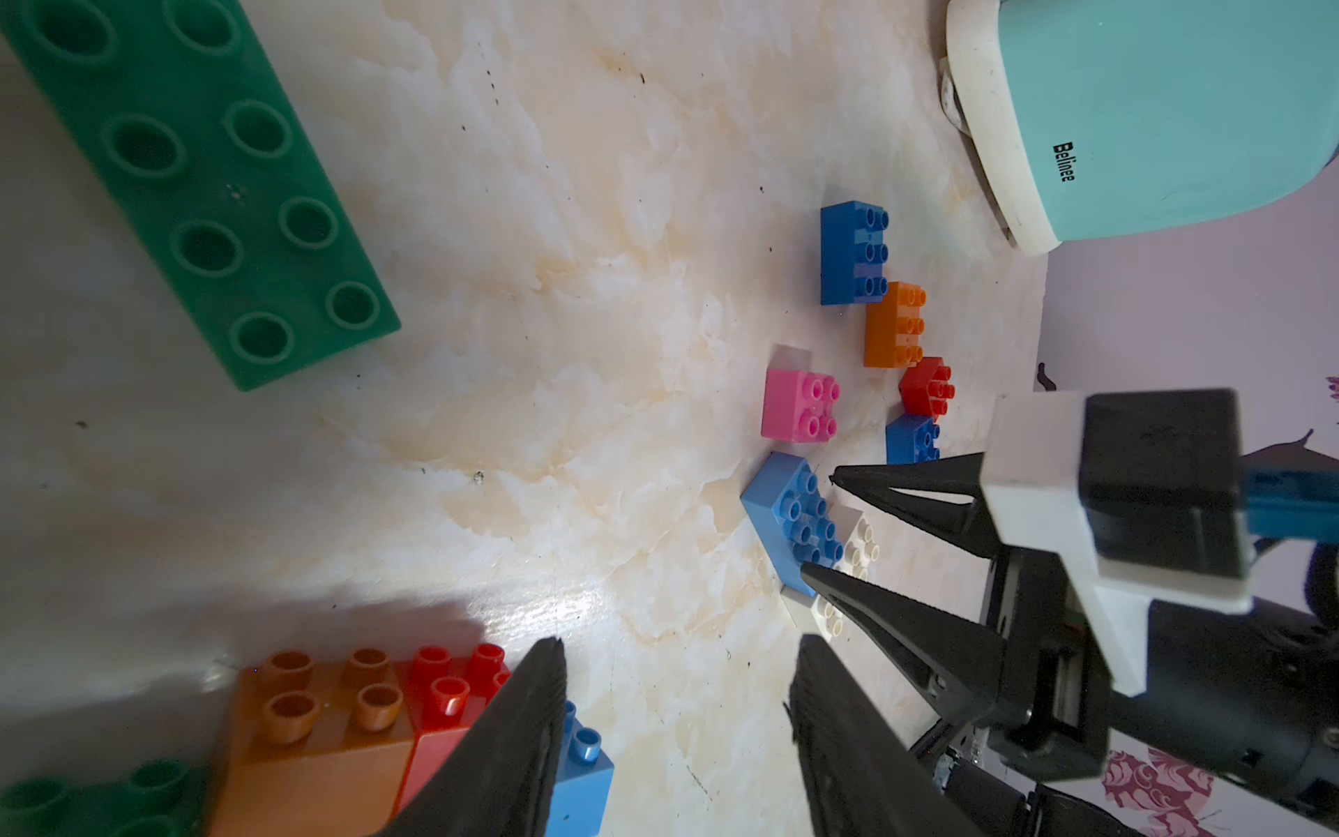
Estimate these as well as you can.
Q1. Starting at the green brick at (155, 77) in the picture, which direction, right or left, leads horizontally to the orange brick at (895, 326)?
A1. right

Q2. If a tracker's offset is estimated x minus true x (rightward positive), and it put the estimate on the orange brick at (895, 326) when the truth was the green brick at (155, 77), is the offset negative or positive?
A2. positive

